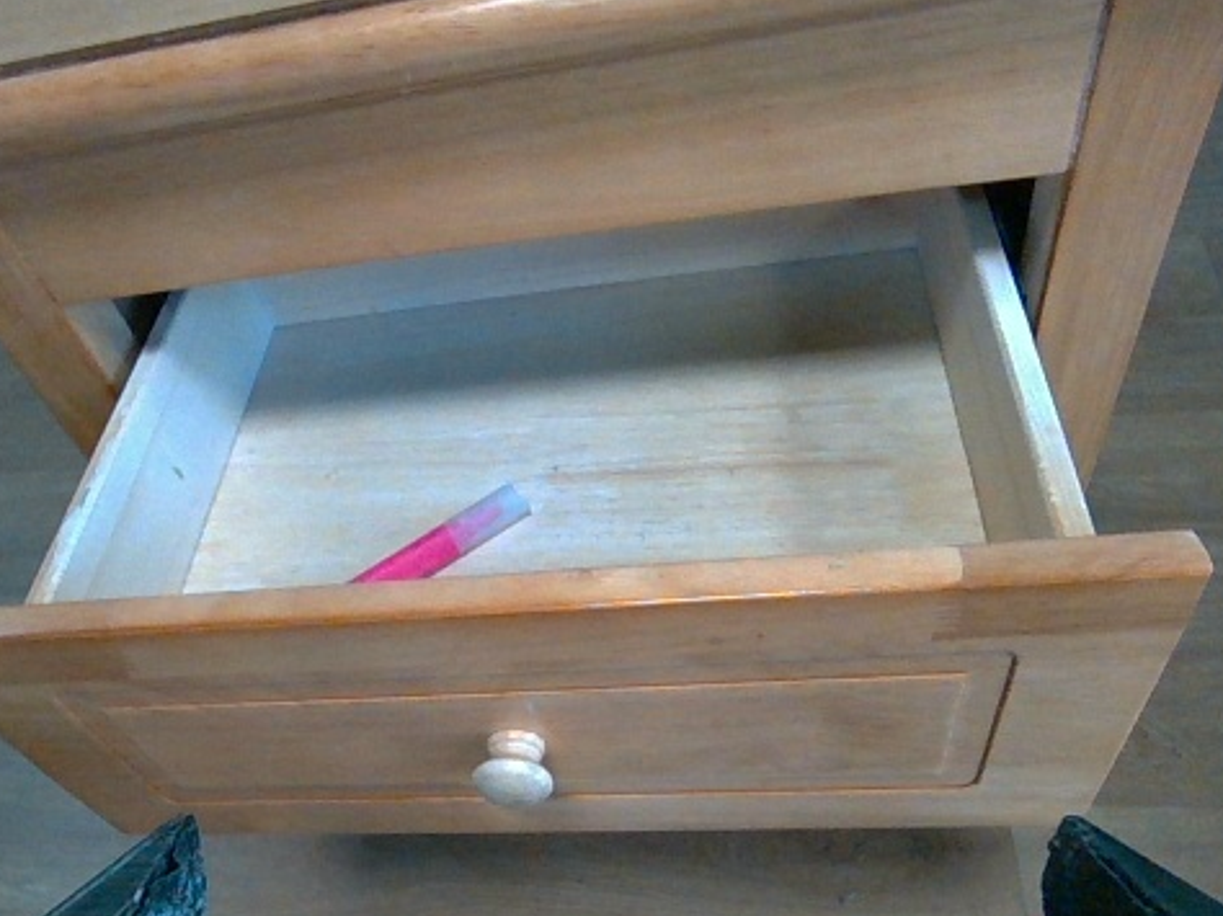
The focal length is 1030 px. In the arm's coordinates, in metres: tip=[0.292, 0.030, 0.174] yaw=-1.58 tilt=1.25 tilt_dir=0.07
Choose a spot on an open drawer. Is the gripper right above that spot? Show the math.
Open drawer: at (571, 692)
Spot straight below the gripper: below the picture
Error right in the picture ≈ -0.029 m
Error up in the picture ≈ 0.132 m
Picture right, in the arm's axes = (cos(yaw), sin(yaw)) = (cos(-1.58), sin(-1.58)) = (-0.009, -1.000)
Picture up, in the arm's axes = (-sin(yaw), cos(yaw)) = (1.000, -0.009)
Move = error right * picture right + error up * picture up = -0.029 * (-0.009, -1.000) + 0.132 * (1.000, -0.009) = (0.132, 0.028) m
Target = tip + move = (0.292, 0.030) + (0.132, 0.028) = (0.424, 0.058) m
Distance to move = sqrt(0.132^2 + 0.028^2) = 0.135 m
Lined up (within 0.02 m)? 0.135 >= 0.02, so no
